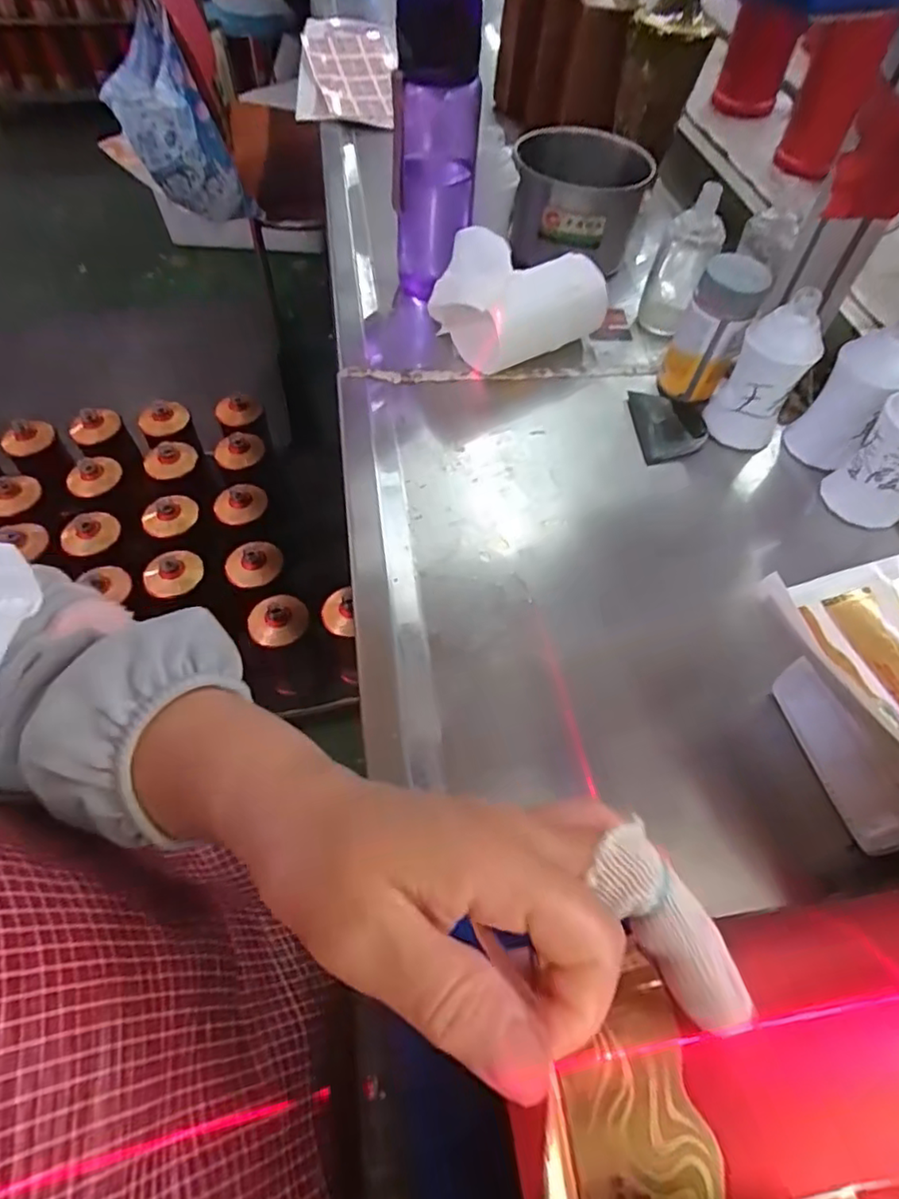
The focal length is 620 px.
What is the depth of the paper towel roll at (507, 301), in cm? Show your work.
Endpoints: (427, 302), (608, 302)
Real span ≈ 16.4 cm
Span in pixels = 608 − 427 = 181 px
Depth = focal length × real span / span in pixels = 620 × 16.4 / 181 = 56.2 cm
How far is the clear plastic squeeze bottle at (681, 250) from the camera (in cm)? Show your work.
Endpoints: (722, 188), (642, 329)
Real span ≈ 15.0 cm
Span in pixels = √((722 − 642)² + (329 − 188)²) = 162 px
Depth = focal length × real span / span in pixels = 620 × 15.0 / 162 = 57.4 cm
